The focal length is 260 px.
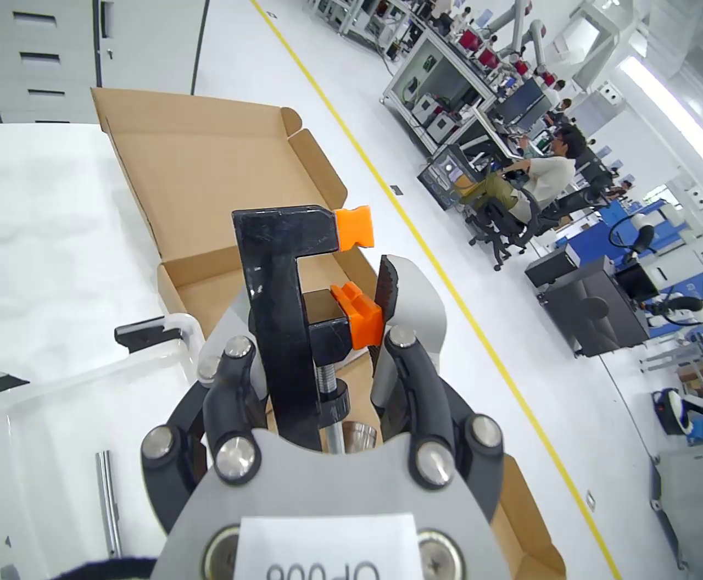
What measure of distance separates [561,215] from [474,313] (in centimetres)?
118.6

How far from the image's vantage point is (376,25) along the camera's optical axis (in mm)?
4212

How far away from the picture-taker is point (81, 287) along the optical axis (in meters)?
0.314

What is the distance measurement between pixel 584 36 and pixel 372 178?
593.7 cm

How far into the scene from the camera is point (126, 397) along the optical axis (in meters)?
0.286

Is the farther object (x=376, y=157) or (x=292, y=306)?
(x=376, y=157)

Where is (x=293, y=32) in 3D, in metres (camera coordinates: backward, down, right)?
(-2.955, -2.870, -0.553)

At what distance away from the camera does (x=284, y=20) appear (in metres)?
3.003

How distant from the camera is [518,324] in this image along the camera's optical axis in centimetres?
234.0

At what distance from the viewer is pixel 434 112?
116.32 inches

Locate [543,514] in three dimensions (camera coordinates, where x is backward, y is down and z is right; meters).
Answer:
(-1.438, 1.406, 1.209)

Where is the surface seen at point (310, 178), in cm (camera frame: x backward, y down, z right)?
(-51.6, -19.5, -6.3)

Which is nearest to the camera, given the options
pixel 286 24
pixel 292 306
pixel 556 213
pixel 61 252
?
pixel 292 306

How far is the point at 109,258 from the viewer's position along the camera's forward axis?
34.4 cm

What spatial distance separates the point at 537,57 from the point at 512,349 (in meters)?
3.306

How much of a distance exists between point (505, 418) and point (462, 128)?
8.637ft

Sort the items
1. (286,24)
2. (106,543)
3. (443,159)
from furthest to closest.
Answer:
1. (286,24)
2. (443,159)
3. (106,543)

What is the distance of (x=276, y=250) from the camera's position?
98 mm

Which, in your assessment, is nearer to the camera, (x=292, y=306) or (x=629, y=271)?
(x=292, y=306)

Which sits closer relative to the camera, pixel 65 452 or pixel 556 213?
pixel 65 452

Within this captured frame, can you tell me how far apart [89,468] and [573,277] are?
3604mm

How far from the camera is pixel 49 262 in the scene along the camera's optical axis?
30.8 cm

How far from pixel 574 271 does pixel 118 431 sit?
146.17 inches
